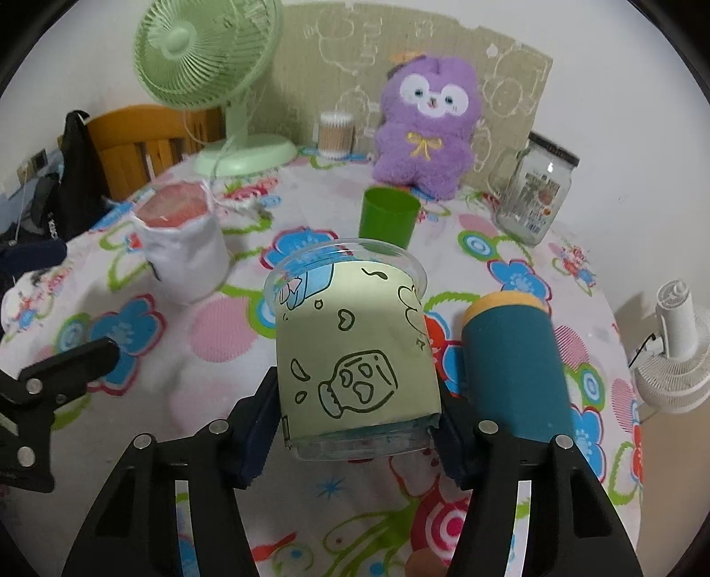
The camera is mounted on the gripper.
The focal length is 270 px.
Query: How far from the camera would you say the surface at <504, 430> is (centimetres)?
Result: 6.8
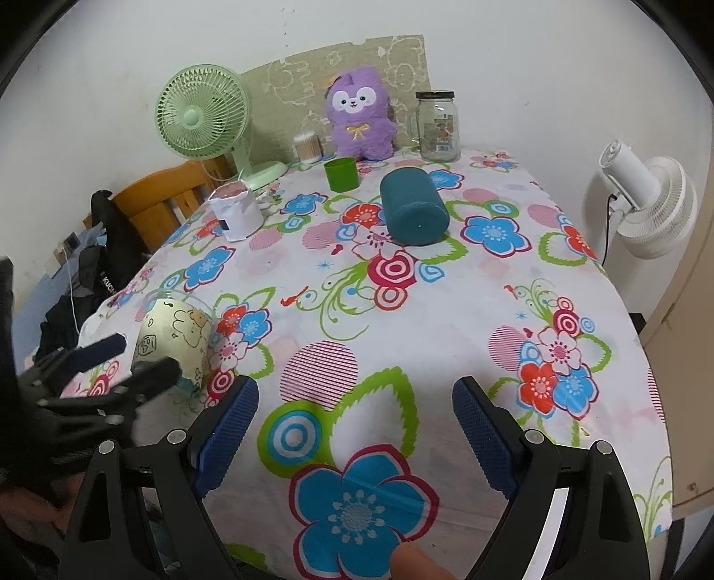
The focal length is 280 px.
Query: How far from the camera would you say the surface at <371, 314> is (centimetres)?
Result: 22.5
